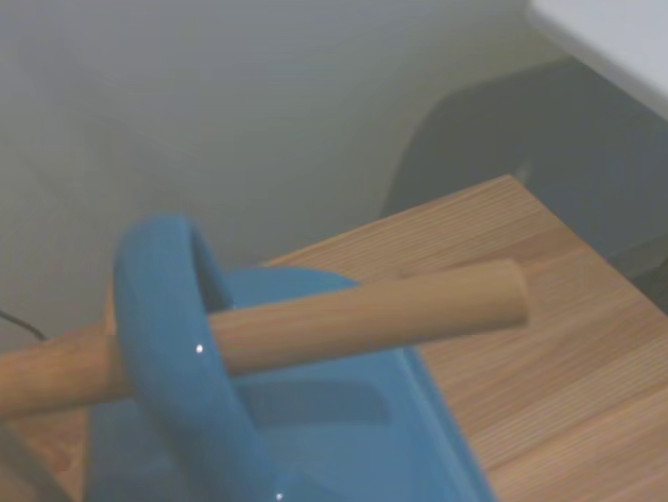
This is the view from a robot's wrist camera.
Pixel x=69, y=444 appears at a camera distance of 404 mm.
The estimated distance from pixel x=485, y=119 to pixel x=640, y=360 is 499 mm.
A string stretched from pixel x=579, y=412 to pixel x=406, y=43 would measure 451 mm.
